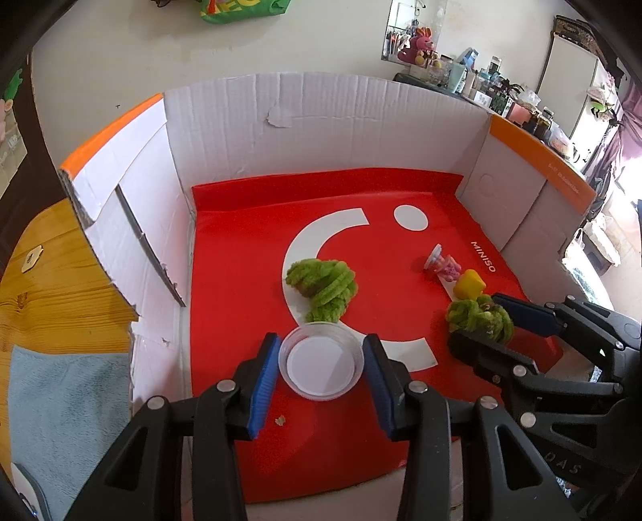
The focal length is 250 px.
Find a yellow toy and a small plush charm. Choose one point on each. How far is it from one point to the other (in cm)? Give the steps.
Yellow toy: pixel (469, 286), depth ≈ 14.5 cm
Small plush charm: pixel (326, 283), depth ≈ 12.9 cm
Gap across the image ≈ 9.7 cm
Depth gap = 14.5 − 12.9 = 1.6 cm
Distance = √(gap across the image² + depth gap²) = √(9.7² + 1.6²) = 9.8 cm
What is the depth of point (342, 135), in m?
0.165
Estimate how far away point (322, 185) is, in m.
0.193
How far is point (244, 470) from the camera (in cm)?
8.4
